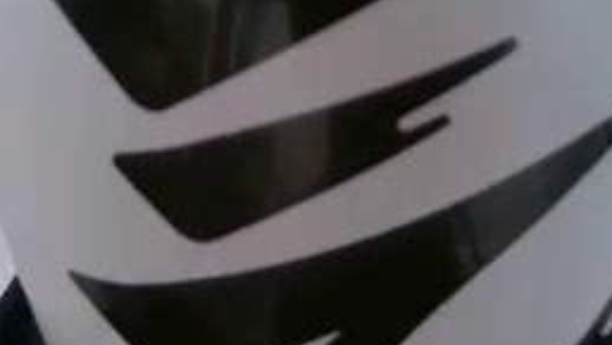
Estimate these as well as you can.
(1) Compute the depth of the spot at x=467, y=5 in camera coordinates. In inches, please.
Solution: 2.0
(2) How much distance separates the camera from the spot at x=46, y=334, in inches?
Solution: 3.0
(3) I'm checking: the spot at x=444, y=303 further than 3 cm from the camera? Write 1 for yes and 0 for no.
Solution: 1
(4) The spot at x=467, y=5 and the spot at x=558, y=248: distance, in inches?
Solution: 0.8
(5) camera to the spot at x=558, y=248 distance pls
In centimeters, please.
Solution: 6.0
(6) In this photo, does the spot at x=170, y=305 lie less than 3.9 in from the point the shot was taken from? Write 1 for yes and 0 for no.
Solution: 1
